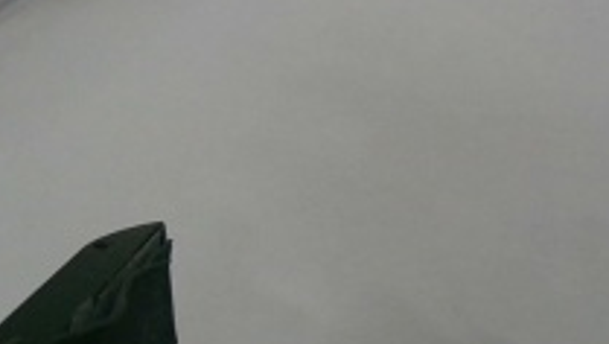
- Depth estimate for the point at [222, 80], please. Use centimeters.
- 18.5 cm.
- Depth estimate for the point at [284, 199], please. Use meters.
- 0.158 m.
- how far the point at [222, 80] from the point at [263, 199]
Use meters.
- 0.044 m.
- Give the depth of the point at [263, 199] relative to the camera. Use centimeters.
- 15.9 cm.
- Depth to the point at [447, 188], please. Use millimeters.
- 154 mm.
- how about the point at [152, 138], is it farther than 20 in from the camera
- No.
